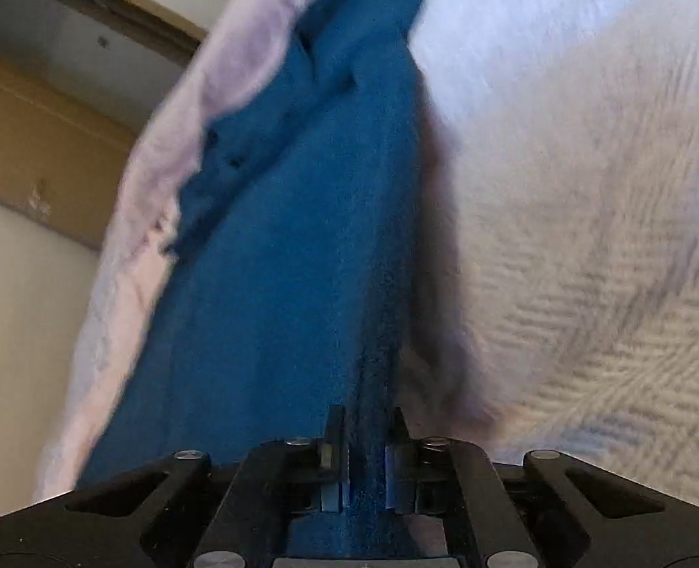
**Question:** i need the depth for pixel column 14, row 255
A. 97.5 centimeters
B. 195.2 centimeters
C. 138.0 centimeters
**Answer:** B

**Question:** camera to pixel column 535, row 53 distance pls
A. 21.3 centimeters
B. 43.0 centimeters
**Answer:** A

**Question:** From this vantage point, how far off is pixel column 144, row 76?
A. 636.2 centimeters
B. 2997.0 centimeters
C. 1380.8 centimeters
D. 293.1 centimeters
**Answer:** D

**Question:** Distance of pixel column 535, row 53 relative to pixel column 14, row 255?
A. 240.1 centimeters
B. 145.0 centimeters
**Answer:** A

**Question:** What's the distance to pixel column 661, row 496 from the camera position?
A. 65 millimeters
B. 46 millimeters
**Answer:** A

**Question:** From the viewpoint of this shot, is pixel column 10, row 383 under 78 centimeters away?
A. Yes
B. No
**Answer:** B

